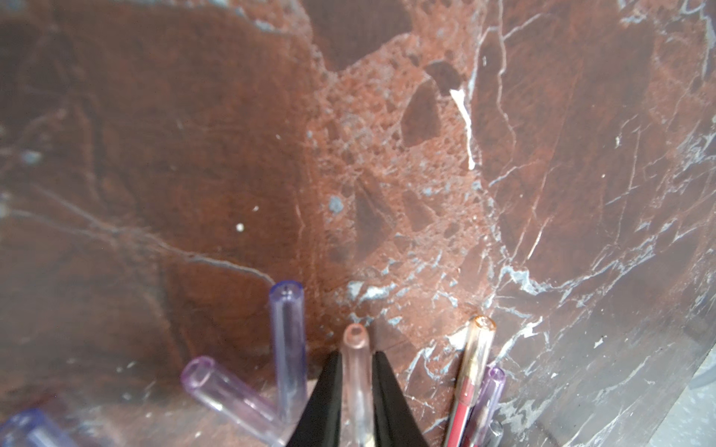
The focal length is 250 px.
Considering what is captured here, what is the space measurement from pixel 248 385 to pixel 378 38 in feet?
0.351

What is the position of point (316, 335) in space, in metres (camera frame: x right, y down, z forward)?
(-0.014, 0.037, 0.089)

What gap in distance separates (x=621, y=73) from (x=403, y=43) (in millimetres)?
107

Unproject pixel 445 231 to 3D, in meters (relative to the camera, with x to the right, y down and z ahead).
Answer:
(0.034, 0.003, 0.096)

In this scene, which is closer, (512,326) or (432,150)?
(432,150)

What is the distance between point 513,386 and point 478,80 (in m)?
0.176

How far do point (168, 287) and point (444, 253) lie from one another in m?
0.091

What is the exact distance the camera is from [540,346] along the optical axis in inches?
6.23

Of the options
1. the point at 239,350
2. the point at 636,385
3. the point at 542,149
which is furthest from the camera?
the point at 636,385

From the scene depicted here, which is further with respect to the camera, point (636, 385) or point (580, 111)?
point (636, 385)

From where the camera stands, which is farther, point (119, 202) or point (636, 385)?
point (636, 385)

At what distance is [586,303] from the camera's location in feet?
0.534

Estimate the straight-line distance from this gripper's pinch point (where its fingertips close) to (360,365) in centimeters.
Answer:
0.3

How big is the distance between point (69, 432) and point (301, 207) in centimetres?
8.4

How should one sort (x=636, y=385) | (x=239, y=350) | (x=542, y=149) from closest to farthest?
(x=239, y=350) < (x=542, y=149) < (x=636, y=385)

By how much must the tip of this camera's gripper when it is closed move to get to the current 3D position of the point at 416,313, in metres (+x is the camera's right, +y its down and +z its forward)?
(0.025, -0.015, 0.009)

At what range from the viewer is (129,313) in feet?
0.210

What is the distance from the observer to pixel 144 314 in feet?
0.214

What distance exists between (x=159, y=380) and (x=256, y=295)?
35mm

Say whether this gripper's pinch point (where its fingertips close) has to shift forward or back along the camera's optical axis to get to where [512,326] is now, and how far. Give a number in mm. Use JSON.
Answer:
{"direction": "forward", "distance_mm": 42}

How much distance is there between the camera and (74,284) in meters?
0.058

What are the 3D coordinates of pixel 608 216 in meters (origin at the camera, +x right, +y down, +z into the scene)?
(0.140, -0.003, 0.139)

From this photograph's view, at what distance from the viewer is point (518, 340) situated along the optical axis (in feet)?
0.475

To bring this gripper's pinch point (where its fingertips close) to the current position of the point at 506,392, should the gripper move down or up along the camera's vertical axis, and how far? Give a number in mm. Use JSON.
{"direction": "down", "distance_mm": 52}

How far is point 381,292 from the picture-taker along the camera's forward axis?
94 millimetres

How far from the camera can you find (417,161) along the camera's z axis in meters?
0.082

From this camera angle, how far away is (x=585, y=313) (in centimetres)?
16.8
